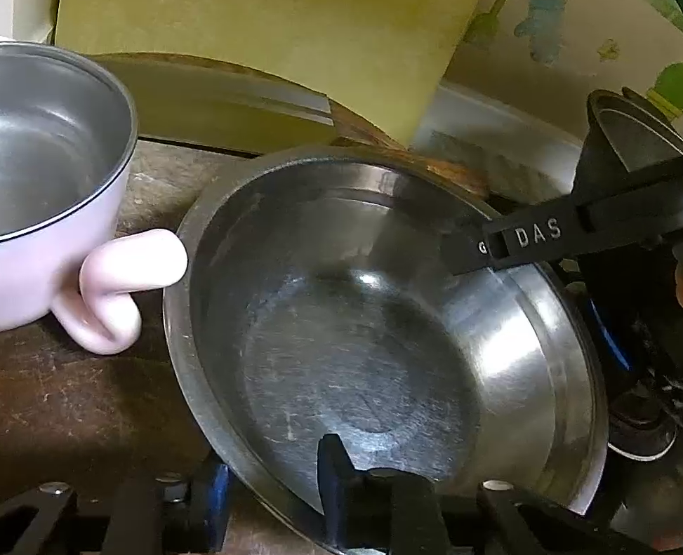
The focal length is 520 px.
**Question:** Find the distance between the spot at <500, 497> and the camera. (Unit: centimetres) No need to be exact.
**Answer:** It's about 9 centimetres away.

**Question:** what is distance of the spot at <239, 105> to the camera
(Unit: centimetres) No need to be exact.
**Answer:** The camera is 33 centimetres from the spot at <239, 105>.

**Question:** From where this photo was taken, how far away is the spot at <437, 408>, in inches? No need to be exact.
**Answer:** Around 8 inches.

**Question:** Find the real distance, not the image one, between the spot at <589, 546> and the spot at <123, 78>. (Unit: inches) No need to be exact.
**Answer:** It comes to 14 inches.

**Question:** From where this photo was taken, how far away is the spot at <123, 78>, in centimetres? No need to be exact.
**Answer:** About 31 centimetres.

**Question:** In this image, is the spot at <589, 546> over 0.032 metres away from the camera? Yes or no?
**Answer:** yes

